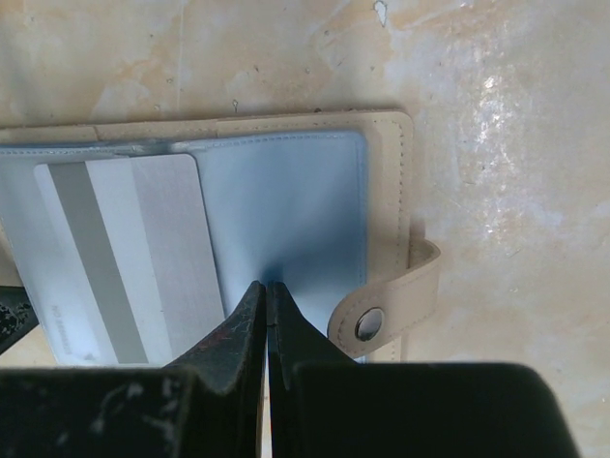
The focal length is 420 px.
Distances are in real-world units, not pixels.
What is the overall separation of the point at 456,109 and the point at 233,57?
0.068 metres

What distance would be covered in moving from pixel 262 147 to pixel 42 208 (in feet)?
0.285

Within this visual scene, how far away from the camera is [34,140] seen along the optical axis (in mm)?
146

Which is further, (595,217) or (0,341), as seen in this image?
(0,341)

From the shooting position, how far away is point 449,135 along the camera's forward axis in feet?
0.415

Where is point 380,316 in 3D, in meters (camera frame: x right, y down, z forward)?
(0.021, 0.024, 0.116)

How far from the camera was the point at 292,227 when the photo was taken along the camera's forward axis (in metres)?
0.140

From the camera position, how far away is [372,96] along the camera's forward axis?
0.410 ft

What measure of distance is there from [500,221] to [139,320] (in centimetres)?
13.6

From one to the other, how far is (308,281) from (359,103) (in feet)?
0.201

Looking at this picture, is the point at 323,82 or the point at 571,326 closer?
the point at 323,82

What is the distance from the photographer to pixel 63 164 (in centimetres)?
14.0

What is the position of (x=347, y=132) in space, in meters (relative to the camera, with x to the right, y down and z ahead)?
(0.013, -0.029, 0.127)

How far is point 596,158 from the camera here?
124mm

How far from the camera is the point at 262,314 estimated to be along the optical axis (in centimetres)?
11.4

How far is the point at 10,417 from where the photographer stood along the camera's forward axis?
0.030 meters

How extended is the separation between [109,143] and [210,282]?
6.0 centimetres

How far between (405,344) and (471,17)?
109 mm

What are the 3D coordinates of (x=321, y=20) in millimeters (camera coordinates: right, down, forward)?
(5, -59, 119)

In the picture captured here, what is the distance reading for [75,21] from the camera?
0.419ft

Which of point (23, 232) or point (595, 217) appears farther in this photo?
point (23, 232)
